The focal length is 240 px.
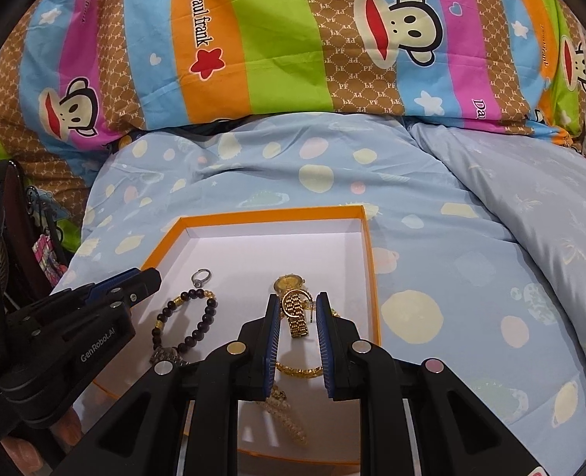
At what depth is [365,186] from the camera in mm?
294

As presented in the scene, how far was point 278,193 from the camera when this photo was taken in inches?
12.92

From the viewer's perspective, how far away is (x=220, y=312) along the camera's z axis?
0.602ft

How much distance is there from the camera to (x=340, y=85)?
38.6 centimetres

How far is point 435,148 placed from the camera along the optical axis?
0.336 metres

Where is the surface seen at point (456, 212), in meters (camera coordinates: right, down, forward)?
(0.190, -0.031, 0.234)

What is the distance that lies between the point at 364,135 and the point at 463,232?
0.714ft

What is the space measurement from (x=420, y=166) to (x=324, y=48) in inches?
10.65

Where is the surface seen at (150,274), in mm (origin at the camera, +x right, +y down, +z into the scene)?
(-104, 26, 152)

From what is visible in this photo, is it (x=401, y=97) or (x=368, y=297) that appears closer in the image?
(x=368, y=297)

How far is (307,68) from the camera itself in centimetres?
36.5

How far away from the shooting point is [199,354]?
15.3 centimetres

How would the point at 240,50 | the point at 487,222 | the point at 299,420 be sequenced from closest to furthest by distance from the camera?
1. the point at 299,420
2. the point at 487,222
3. the point at 240,50

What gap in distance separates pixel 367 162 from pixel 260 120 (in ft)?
0.733

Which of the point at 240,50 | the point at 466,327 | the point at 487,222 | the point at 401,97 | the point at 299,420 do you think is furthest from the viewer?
the point at 401,97

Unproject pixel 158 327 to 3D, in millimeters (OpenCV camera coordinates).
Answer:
(-115, 76, 171)

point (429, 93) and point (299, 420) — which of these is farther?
point (429, 93)

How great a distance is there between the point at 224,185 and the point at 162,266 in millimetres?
159

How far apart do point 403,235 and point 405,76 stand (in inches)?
14.50

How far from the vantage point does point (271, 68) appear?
36.5 cm

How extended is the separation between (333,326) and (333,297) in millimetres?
90

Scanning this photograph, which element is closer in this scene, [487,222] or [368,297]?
[368,297]

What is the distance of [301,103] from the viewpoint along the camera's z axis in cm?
39.1
